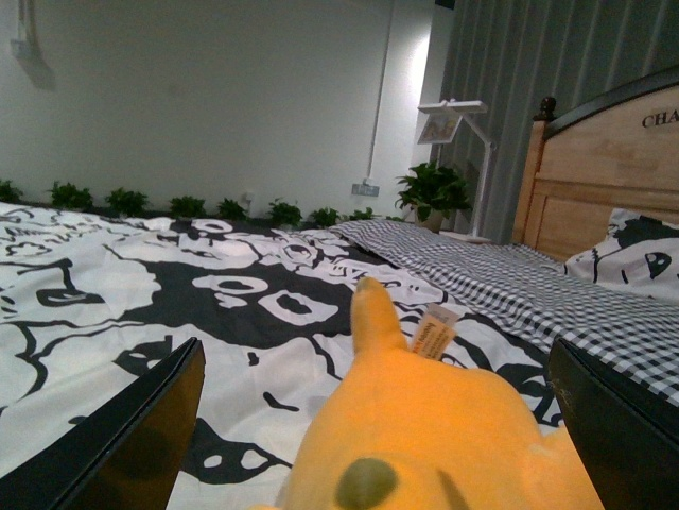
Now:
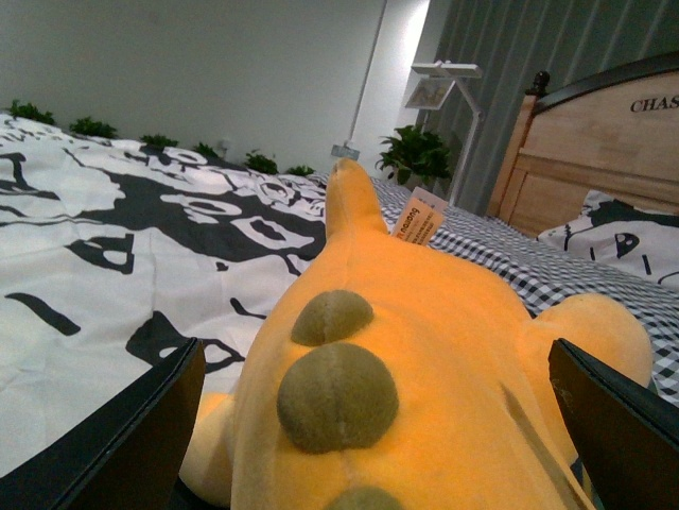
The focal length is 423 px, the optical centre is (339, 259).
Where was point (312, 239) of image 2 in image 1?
[336, 308]
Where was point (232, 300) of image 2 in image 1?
[265, 394]
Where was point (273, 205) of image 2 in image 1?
[297, 270]
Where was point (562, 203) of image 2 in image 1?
[587, 223]
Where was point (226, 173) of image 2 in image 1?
[251, 242]
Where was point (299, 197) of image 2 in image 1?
[322, 256]
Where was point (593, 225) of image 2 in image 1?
[621, 247]
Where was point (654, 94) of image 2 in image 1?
[663, 108]
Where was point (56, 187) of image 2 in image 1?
[100, 287]
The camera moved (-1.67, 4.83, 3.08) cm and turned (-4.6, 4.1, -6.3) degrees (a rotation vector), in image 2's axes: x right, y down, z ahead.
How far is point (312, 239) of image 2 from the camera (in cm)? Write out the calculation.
In image 1: (336, 308)
Lens distortion: small
With the camera's turn undone = (336, 308) rotated by (4.6, -4.1, 6.3) degrees = (302, 272)
Parallax in y = 272 - 239 = 33 px
Pixels from centre = 272 - 259 = 13 px
Depth = (focal length * move down - pixels from centre * move ahead) / parallax = (423 * 4.83 - 13 * 3.08) / 33 = (2043.09 - 40.04) / 33 = 2003.05 / 33 = 60.7 cm
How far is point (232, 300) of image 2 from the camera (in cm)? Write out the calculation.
In image 1: (265, 394)
Lens distortion: small
With the camera's turn undone = (265, 394) rotated by (4.6, -4.1, 6.3) degrees = (223, 349)
Parallax in y = 349 - 300 = 49 px
Pixels from centre = 349 - 259 = 90 px
Depth = (focal length * move down - pixels from centre * move ahead) / parallax = (423 * 4.83 - 90 * 3.08) / 49 = (2043.09 - 277.2) / 49 = 1765.89 / 49 = 36.0 cm
